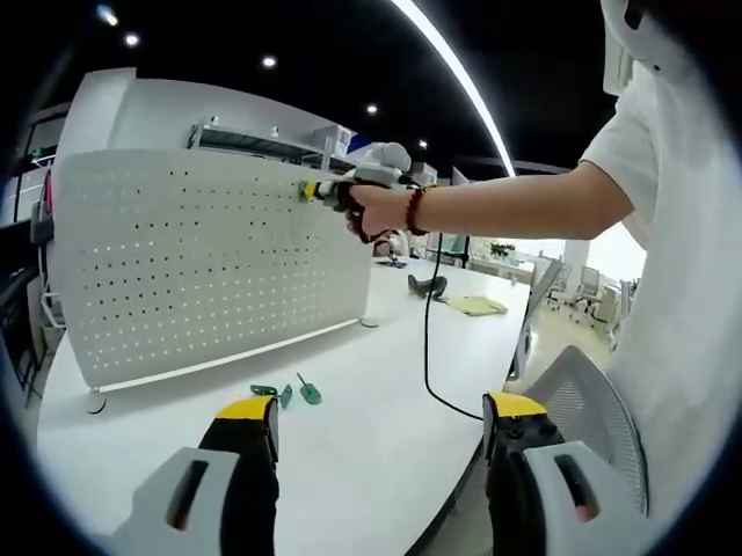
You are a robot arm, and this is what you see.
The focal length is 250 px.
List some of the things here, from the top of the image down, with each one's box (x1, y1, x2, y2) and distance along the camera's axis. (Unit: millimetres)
1. metal shelf: [189, 124, 322, 162], 1570 mm
2. beaded bracelet: [406, 185, 435, 236], 263 mm
3. green potted plant: [490, 241, 515, 258], 3595 mm
4. yellow cloth: [444, 297, 508, 316], 928 mm
5. green plastic hook: [297, 373, 322, 405], 350 mm
6. green plastic hook: [250, 385, 278, 396], 323 mm
7. green plastic hook: [279, 385, 292, 409], 325 mm

